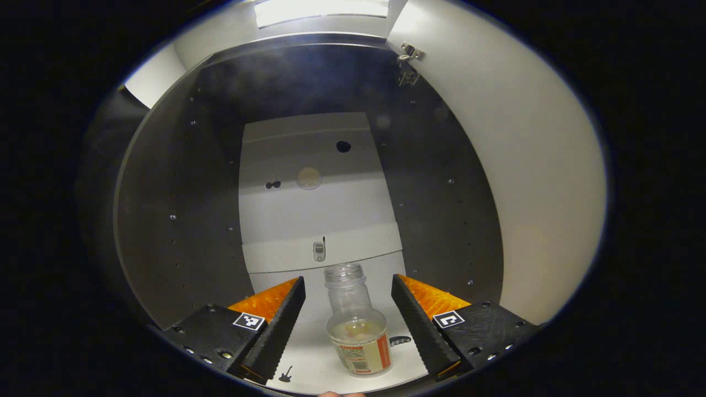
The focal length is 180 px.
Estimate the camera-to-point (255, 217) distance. 31.2 cm
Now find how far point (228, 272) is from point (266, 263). 8.5 cm
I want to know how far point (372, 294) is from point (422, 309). 25.7 cm
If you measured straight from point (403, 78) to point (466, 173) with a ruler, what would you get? 20.3 cm
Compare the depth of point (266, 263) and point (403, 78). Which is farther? point (266, 263)
